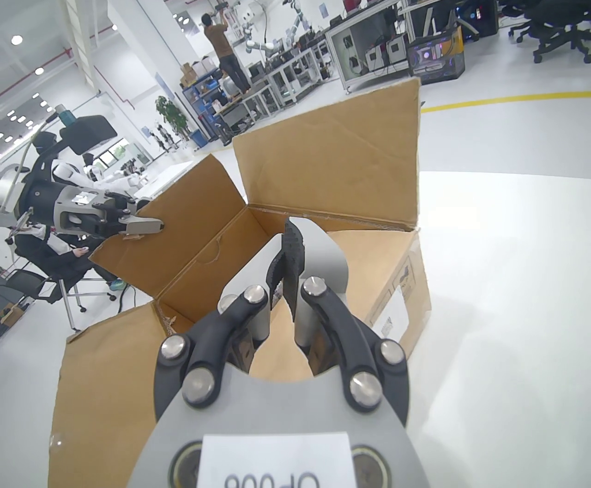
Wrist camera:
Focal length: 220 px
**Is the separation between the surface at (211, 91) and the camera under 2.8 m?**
No.

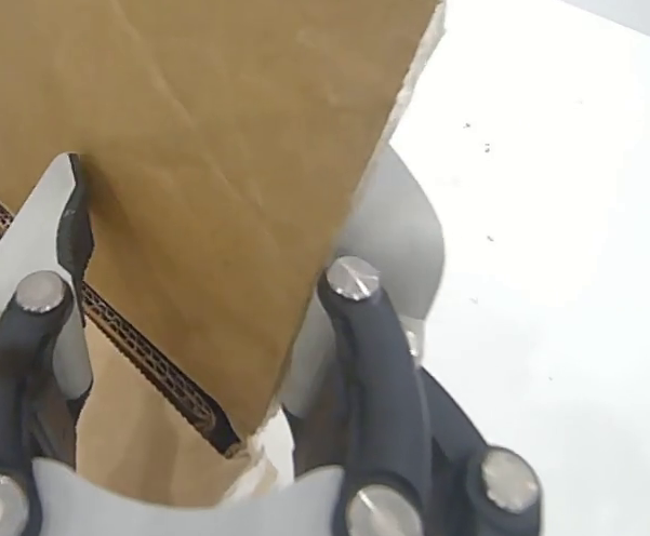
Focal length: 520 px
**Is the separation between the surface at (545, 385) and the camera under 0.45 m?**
Yes.

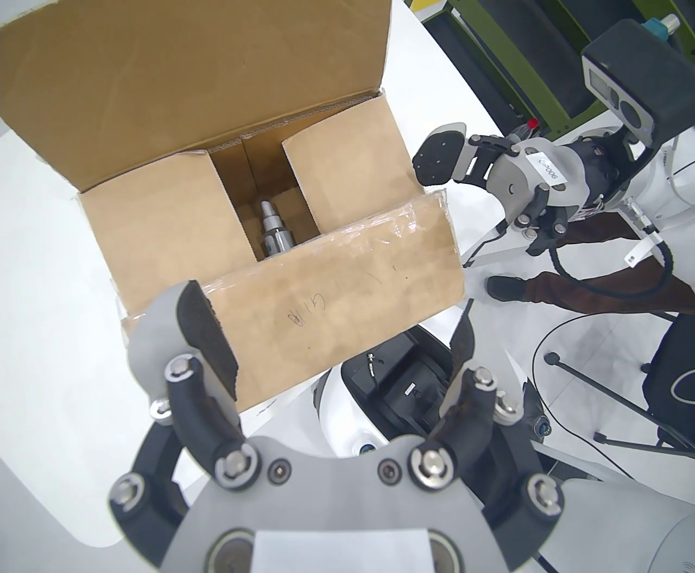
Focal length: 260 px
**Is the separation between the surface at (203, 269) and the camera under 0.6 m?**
Yes.

